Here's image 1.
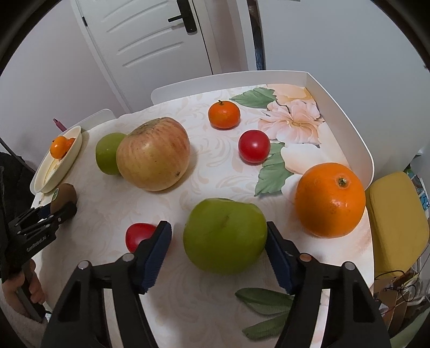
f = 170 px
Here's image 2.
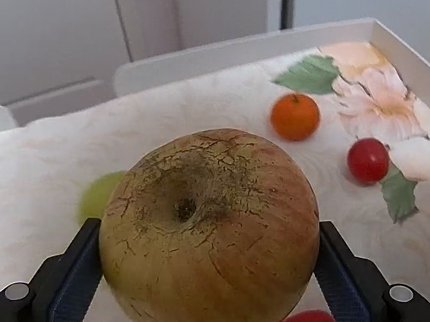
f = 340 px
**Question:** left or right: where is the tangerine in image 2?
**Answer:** right

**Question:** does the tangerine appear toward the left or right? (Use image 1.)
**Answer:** right

